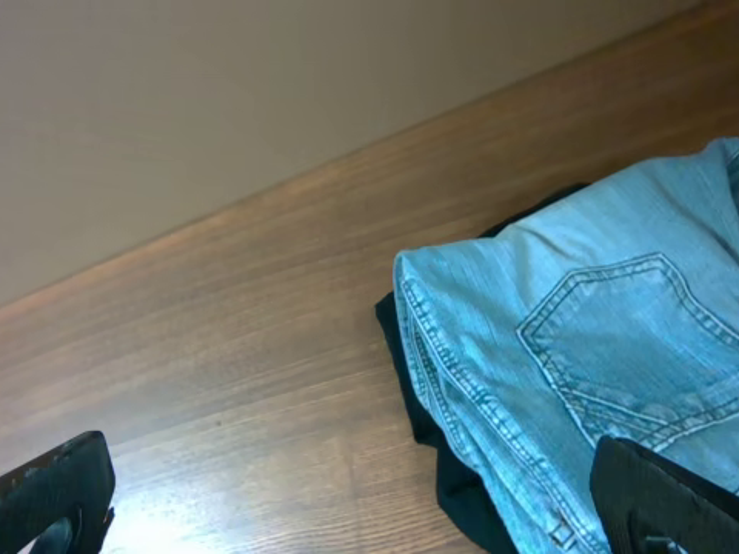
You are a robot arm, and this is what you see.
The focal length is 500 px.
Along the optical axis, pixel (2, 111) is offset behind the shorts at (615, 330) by 8 centimeters.
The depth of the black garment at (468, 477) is 32 centimeters.
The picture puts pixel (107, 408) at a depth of 50 centimeters.
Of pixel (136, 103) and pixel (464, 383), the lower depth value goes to pixel (464, 383).
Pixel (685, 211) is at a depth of 32 centimeters.
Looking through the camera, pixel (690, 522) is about 7 centimeters away.
